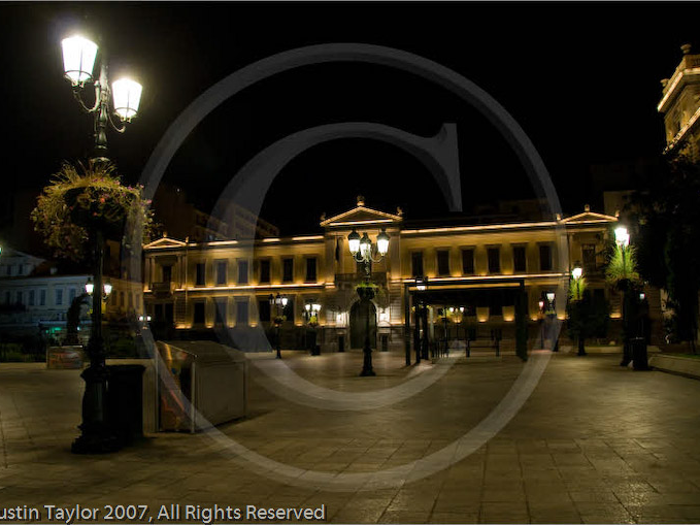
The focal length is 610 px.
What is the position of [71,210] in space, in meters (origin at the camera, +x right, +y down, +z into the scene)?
(-3.20, -0.59, 6.96)

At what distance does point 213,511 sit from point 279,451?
216 cm

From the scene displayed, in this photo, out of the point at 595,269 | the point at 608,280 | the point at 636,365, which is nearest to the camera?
the point at 636,365

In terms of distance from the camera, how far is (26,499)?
15.3 ft

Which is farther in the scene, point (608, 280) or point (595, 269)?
point (595, 269)

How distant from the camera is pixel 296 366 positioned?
23188 mm

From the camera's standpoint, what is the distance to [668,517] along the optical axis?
402cm

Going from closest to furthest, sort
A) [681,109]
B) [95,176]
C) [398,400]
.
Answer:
[95,176]
[398,400]
[681,109]

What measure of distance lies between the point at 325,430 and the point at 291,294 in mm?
49458

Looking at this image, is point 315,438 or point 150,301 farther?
point 150,301

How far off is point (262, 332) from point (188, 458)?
51122mm

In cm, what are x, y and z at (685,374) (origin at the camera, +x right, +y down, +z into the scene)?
(846, 284, 1540)

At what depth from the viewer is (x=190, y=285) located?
60.6 meters

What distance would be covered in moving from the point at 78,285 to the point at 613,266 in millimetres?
48059

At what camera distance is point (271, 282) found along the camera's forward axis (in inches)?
2287

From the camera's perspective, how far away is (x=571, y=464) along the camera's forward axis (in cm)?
558

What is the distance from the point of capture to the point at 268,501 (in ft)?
14.9

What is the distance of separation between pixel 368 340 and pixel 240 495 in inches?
498

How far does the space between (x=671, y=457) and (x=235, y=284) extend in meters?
55.2

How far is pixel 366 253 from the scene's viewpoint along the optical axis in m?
18.0

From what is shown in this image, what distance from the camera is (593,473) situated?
522 cm

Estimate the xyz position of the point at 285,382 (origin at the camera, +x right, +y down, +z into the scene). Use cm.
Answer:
(-169, 310, 1574)

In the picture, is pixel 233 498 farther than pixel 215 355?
No
